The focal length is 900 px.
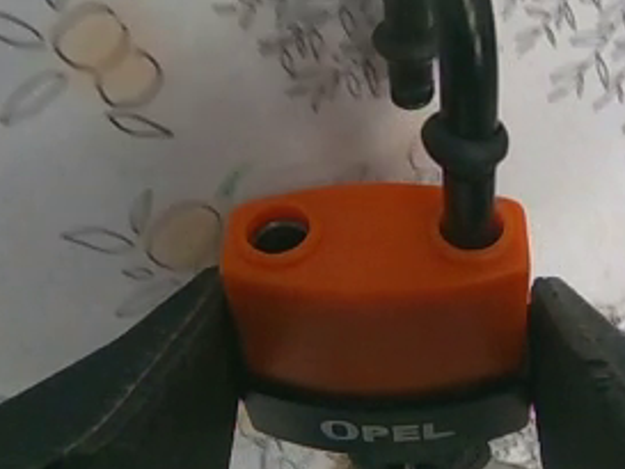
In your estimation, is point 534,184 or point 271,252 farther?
point 534,184

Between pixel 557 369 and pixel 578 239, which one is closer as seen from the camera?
pixel 557 369

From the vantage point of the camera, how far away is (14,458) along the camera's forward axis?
0.078m

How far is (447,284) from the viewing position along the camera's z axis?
0.383 ft

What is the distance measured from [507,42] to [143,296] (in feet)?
0.237

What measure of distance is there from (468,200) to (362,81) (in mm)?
35

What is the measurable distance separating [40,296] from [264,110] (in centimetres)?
4.5

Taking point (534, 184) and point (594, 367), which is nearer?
point (594, 367)

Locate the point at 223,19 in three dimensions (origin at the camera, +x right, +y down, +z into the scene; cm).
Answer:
(-1.2, -3.0, 12.6)

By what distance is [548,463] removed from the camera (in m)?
0.132

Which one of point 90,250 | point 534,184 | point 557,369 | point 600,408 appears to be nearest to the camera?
point 600,408

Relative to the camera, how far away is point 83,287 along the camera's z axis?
0.145 metres

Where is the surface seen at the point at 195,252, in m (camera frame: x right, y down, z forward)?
(-0.019, 0.003, 0.148)

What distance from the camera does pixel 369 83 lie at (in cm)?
13.9

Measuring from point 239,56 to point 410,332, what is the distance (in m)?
0.047

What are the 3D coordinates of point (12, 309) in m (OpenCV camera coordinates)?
(-0.046, 0.011, 0.143)

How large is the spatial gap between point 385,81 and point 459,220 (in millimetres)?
34

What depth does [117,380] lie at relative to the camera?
100 mm

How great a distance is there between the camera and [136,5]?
0.121 m

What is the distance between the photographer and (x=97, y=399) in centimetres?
9.4

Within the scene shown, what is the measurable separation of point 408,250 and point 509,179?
4.8 centimetres

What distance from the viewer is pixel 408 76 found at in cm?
12.1

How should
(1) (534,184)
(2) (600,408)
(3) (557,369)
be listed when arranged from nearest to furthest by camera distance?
1. (2) (600,408)
2. (3) (557,369)
3. (1) (534,184)
